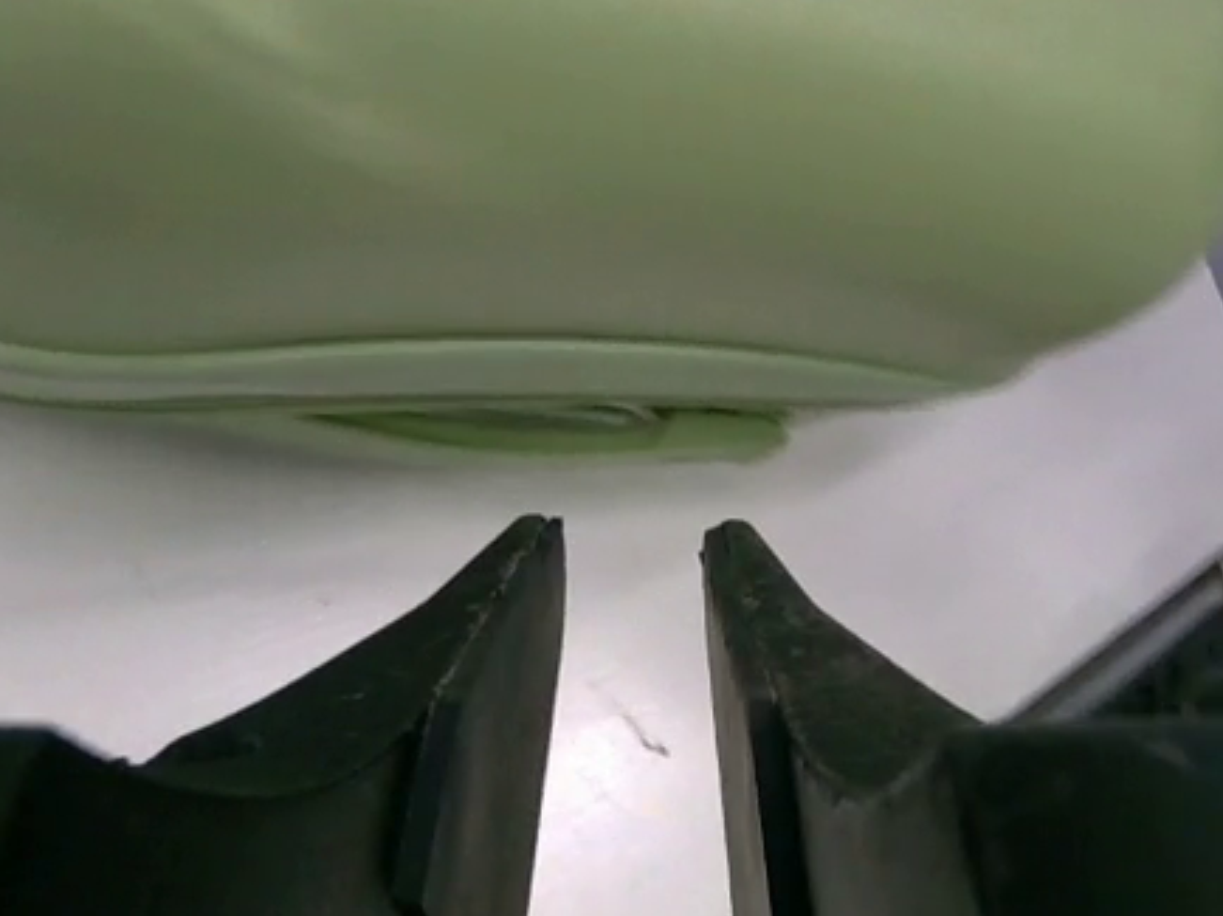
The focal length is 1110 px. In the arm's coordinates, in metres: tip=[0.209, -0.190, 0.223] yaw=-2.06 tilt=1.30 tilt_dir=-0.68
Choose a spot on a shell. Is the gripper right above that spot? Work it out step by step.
Shell: at (472, 49)
Spot straight below the gripper: (229, 667)
Error right in the image ≈ -0.022 m, after correcting for the viewing angle (in raw pixels, the point is right of the landing spot)
Error up in the image ≈ 0.074 m
Image right, in the arm's axes = (cos(yaw), sin(yaw)) = (cos(-2.06), sin(-2.06)) = (-0.470, -0.883)
Image up, in the arm's axes = (-sin(yaw), cos(yaw)) = (0.883, -0.470)
Move = error right × image right + error up × image up = -0.022 × (-0.470, -0.883) + 0.074 × (0.883, -0.470) = (0.076, -0.015) m
New position = tip + move = (0.209, -0.190) + (0.076, -0.015) = (0.285, -0.205) m
Distance to move = √(0.076² + (-0.015)²) = 0.077 m
Lined up (within 0.02 m)? 0.077 ≥ 0.02, so no
